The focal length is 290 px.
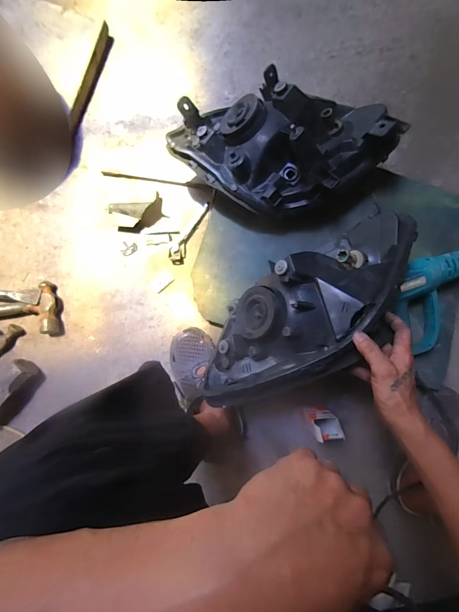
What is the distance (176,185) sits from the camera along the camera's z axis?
0.719 meters

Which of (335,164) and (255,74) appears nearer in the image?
(335,164)

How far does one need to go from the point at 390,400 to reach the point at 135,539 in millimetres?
324

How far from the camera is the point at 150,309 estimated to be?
0.686 meters

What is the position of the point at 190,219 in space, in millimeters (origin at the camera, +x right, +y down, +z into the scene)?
(-97, -213, 711)

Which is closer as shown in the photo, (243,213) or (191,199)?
(243,213)

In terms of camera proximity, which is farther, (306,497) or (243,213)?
(243,213)

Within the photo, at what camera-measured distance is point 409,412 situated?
1.156 ft

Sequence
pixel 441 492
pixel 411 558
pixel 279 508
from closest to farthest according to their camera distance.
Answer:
pixel 279 508 → pixel 441 492 → pixel 411 558

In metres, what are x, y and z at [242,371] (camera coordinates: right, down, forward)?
(0.022, 0.108, 0.477)

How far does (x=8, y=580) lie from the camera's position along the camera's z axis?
0.157 metres

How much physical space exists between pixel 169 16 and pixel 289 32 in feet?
1.060

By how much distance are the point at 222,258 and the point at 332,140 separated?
1.061 ft

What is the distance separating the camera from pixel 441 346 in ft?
2.009

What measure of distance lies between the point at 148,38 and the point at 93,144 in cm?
33.8

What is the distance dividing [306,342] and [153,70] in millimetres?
819

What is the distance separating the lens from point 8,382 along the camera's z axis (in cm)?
61.1

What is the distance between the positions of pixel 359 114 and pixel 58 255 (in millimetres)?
746

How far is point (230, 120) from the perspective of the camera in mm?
547

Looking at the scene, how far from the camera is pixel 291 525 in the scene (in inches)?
6.52

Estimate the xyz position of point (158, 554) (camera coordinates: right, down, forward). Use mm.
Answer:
(-39, 135, 157)

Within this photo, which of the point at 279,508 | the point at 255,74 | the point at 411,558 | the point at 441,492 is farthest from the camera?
the point at 255,74

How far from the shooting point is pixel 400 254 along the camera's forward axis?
1.537ft
